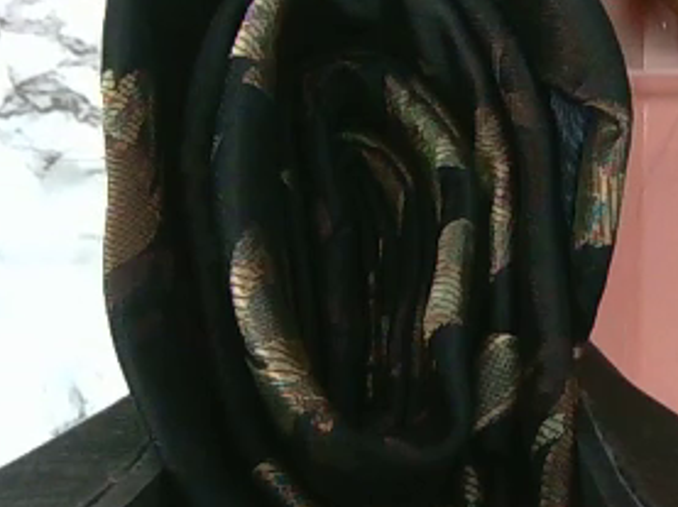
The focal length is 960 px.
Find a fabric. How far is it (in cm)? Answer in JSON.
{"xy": [368, 108], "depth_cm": 11.1}
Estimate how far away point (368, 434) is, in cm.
9.6
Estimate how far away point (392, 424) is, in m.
0.105
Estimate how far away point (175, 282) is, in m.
0.096
